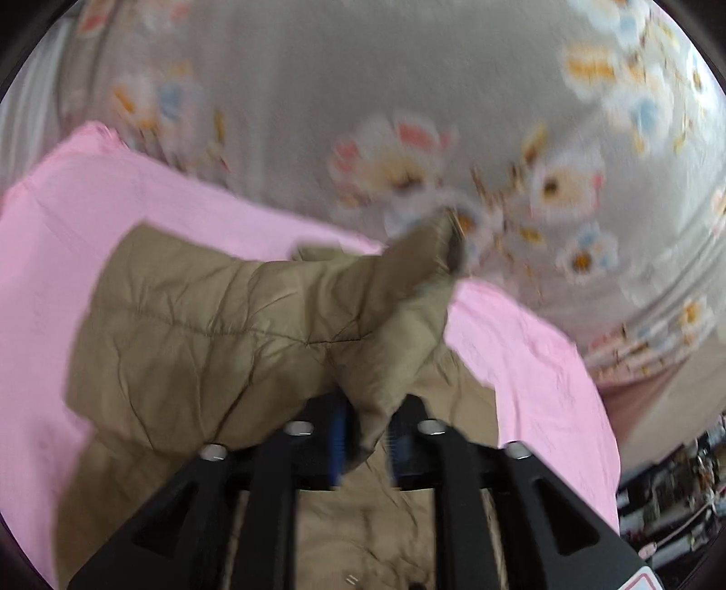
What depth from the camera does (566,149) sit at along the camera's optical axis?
14.12 inches

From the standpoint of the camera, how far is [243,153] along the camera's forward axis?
0.40 meters

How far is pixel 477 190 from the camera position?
45.3 cm

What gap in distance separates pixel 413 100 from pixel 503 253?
14.53 inches

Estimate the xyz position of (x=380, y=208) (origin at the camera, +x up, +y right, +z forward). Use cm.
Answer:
(18.1, 3.0, 50.1)

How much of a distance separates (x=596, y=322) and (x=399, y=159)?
0.75 m

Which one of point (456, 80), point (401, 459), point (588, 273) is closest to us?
point (401, 459)

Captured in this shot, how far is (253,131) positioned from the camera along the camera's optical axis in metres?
0.37

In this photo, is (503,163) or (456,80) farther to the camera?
(503,163)

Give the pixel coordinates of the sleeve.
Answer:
(399,317)

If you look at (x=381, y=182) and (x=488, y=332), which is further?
(x=488, y=332)

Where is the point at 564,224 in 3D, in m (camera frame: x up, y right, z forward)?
(0.178, 0.433, 0.477)

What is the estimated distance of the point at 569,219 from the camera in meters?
0.47

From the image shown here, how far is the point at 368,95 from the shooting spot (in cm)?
33.6

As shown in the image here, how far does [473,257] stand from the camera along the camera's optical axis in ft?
1.87

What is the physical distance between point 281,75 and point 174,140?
0.768ft

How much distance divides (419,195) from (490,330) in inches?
13.52

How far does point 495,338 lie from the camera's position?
59.6 cm
